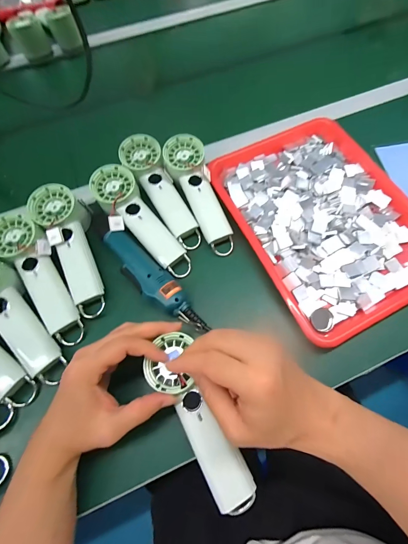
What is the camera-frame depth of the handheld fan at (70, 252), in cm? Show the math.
Opposite edges: (37, 188), (101, 313)
Physical span across the line of sight: about 20.0 cm
Apparent span = sqrt((101 - 37)^2 + (313 - 188)^2) = 140 px
Focal length: about 280 px
Depth = focal length * physical span / apparent span = 280 * 20.0 / 140 = 40.0 cm
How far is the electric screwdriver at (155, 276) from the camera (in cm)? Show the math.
Opposite edges: (105, 235), (208, 331)
Physical span across the line of sight: about 19.2 cm
Apparent span = sqrt((208 - 105)^2 + (331 - 235)^2) = 141 px
Depth = focal length * physical span / apparent span = 280 * 19.2 / 141 = 38.1 cm
